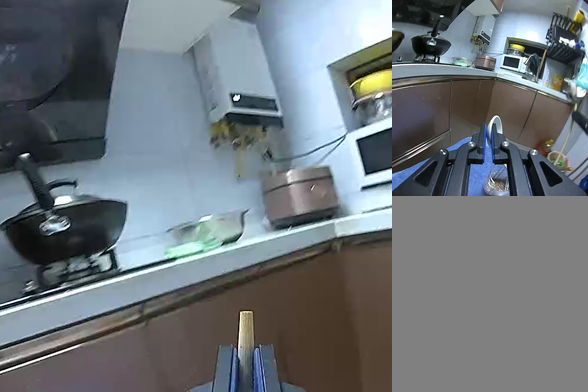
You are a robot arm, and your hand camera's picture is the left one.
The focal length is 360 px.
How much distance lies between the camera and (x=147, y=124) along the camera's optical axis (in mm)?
1367

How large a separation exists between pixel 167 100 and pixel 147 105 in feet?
0.321

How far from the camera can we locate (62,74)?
94.0cm

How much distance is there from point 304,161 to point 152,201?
75.5cm

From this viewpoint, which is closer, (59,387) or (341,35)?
(59,387)

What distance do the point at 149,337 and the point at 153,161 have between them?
859 millimetres

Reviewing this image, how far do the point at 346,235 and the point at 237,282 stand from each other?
0.382 metres

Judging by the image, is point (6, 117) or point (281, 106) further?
point (281, 106)

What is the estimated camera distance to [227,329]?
2.182ft

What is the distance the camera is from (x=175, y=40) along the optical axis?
4.614 feet

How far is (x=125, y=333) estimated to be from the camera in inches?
21.63

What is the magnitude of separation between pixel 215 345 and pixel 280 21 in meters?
1.620

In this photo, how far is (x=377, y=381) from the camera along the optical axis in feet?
2.741

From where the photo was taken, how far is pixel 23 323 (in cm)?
45.6

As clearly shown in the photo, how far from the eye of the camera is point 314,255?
2.831 ft

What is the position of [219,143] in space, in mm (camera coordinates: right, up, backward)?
(96, 222, -1535)

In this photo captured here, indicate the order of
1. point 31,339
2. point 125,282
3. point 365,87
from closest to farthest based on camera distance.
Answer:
point 31,339, point 125,282, point 365,87

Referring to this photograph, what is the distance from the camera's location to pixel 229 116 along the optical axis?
56.76 inches

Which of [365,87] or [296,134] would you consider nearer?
[365,87]

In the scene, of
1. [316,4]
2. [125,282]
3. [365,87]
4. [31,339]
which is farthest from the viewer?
[316,4]

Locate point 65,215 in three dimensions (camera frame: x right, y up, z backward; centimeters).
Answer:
(-26.9, -3.0, -71.1)

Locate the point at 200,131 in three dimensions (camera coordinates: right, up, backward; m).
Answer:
(0.016, 0.271, -1.497)

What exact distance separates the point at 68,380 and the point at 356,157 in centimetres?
134.3
